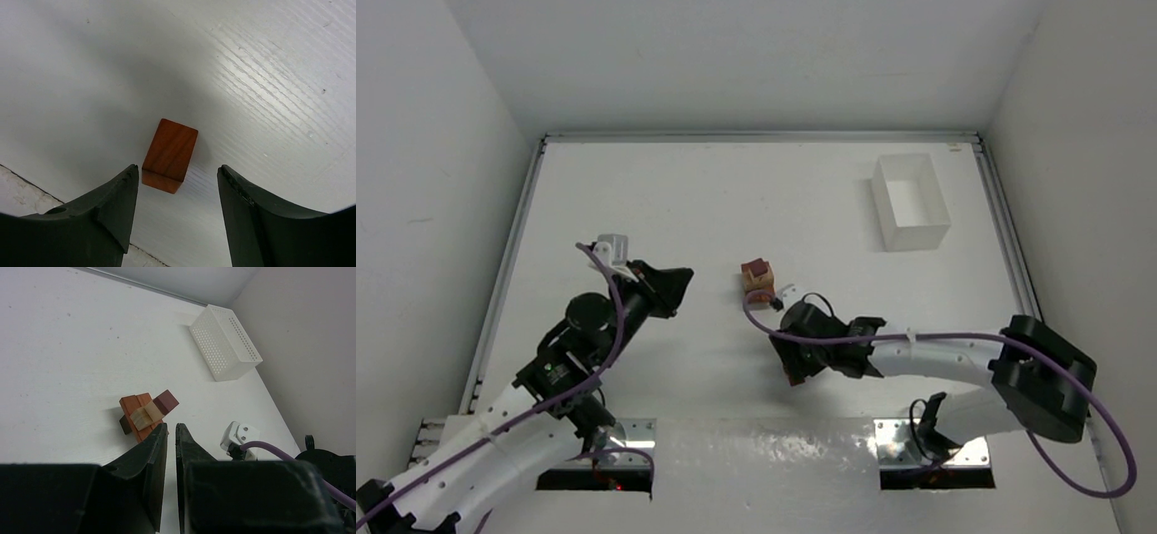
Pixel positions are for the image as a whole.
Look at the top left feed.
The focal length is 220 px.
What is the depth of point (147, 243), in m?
0.198
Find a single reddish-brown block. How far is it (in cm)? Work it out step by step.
Position in the image: (170, 155)
Opposite edges: (148, 150), (189, 163)
Apparent size = √((189 - 148)² + (163 - 150)²) = 43 px
True size ≈ 3.0 cm
Depth = focal length · true size / apparent size = 220 · 3.0 / 43 = 15.3 cm
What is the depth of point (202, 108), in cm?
15.7
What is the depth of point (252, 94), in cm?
15.2
